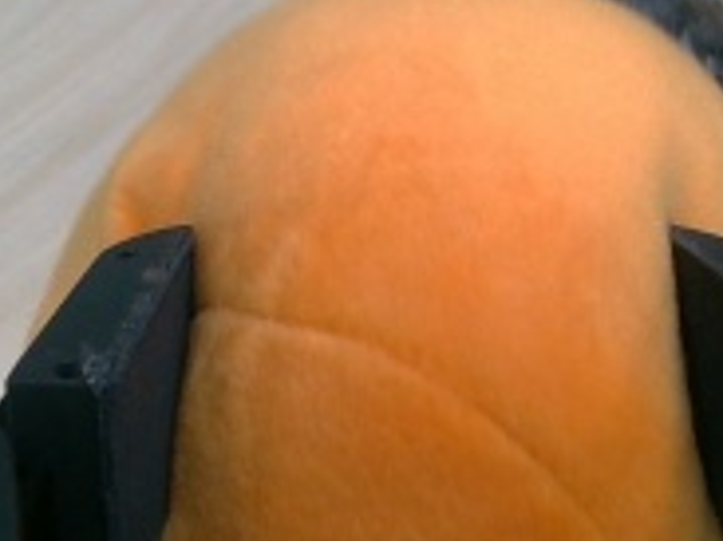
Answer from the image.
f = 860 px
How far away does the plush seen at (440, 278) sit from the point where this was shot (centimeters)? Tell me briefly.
8.4 centimetres or so.
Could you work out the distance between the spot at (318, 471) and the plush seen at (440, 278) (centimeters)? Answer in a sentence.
I'd say 2.2 centimetres.
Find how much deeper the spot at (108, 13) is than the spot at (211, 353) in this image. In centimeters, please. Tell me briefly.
Roughly 21.0 centimetres.
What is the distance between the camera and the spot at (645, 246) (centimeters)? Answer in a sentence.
It's about 9.1 centimetres away.
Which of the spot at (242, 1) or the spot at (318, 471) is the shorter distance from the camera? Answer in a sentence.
The spot at (318, 471) is nearer the lens.
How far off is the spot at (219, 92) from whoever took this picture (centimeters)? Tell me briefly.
Looks like 10.1 centimetres.
